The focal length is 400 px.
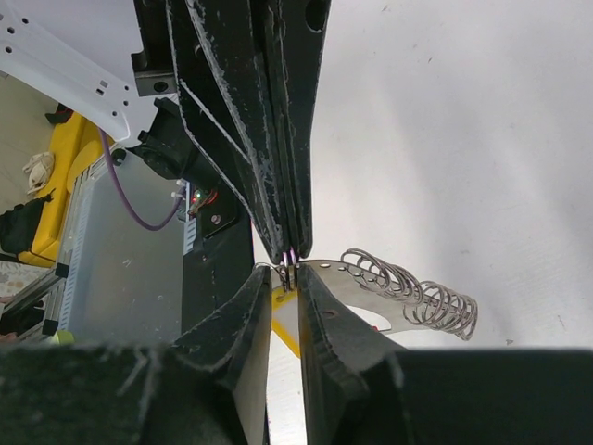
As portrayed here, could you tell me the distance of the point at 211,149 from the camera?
0.541 ft

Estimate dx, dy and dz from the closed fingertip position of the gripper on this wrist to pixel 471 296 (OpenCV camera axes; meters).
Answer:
(0.144, 0.040, 0.172)

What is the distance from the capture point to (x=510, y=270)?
0.311 metres

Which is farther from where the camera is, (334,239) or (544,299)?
(334,239)

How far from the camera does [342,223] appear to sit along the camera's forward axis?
431 mm

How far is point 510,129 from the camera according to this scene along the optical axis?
35.7 cm

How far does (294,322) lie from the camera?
16.4 cm

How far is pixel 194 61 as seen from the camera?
5.80 inches

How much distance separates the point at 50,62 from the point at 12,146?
9.143 ft

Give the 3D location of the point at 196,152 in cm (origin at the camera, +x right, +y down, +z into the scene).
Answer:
(-14.4, -10.1, 57.7)

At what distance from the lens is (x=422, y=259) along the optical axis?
0.359m

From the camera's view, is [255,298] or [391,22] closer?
[255,298]

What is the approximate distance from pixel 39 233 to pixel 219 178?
2.190 meters

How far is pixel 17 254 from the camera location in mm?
2281

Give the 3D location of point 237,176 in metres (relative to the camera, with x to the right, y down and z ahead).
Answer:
(-0.024, -0.018, 0.161)

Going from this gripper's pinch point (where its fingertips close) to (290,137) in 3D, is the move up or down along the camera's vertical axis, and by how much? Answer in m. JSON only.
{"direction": "up", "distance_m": 0.047}

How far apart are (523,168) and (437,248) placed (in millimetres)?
96

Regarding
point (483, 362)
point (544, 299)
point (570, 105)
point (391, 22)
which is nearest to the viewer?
point (483, 362)

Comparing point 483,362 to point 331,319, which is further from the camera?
point 331,319

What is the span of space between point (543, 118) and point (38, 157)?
301.9cm

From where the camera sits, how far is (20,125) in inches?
107.25

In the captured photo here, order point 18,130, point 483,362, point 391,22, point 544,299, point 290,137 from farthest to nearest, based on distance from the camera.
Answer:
1. point 18,130
2. point 391,22
3. point 544,299
4. point 290,137
5. point 483,362

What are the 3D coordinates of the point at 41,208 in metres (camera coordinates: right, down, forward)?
(-1.562, -0.088, 2.398)

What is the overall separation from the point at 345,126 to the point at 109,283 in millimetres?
496

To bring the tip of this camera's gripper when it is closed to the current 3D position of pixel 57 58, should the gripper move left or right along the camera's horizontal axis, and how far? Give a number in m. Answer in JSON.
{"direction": "left", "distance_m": 0.251}

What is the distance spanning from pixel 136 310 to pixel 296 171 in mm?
558

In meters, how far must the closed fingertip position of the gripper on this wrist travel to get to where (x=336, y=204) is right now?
0.305
